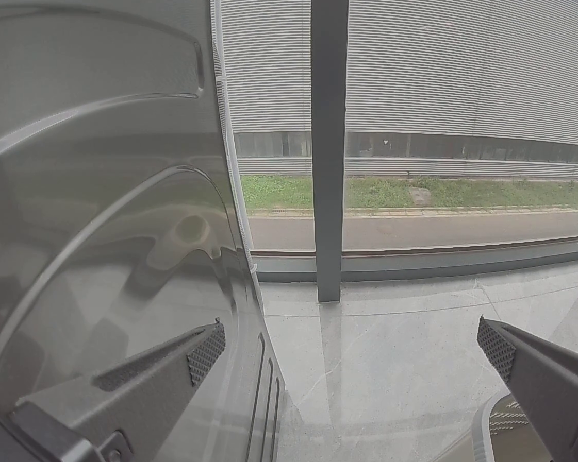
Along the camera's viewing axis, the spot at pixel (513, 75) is 0.472 m out.
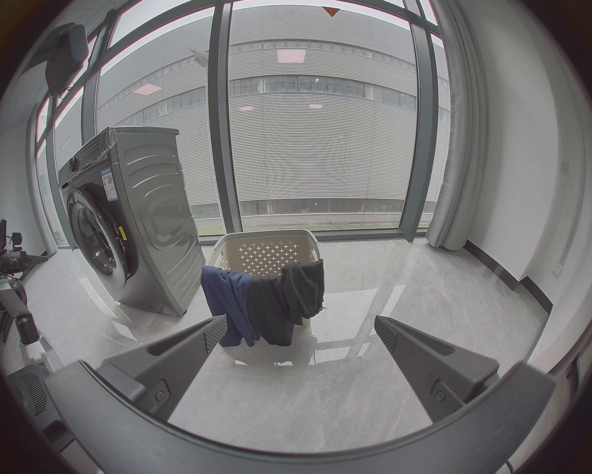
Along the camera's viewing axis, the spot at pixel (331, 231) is 1.342 m out.
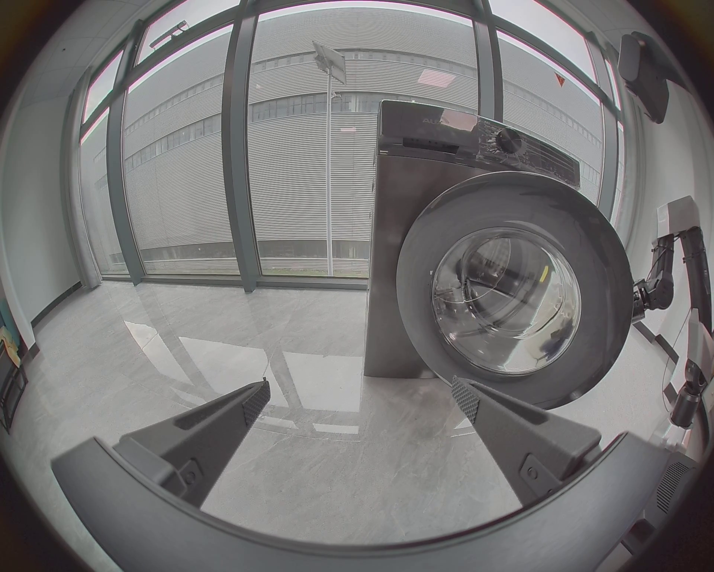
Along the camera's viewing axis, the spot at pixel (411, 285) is 0.460 m out.
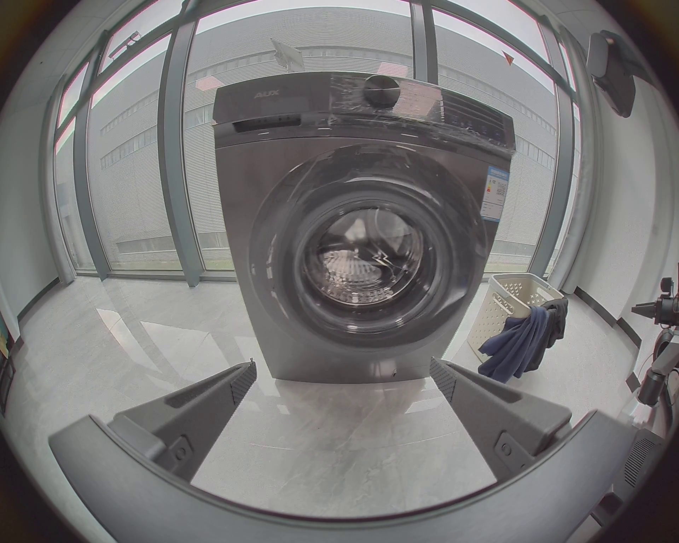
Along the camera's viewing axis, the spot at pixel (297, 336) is 0.427 m out.
